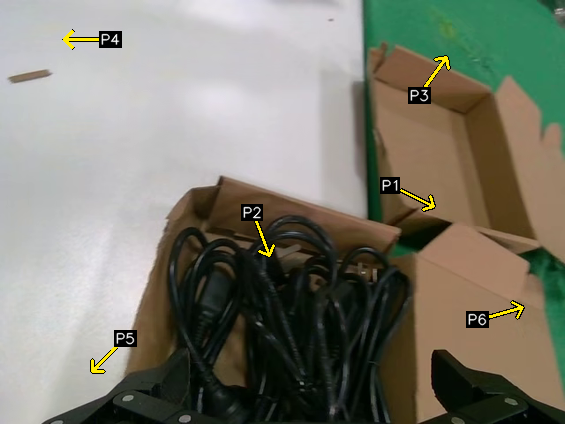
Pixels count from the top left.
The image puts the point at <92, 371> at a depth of 24.6 centimetres.
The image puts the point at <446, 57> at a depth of 59.2 centimetres.
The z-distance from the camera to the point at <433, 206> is 42.9 centimetres.
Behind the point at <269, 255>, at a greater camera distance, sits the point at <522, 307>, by 10.3 centimetres.
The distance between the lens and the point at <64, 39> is 35.4 centimetres.
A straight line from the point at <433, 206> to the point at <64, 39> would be 45.3 centimetres long.
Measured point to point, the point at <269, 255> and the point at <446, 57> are 51.6 centimetres apart.
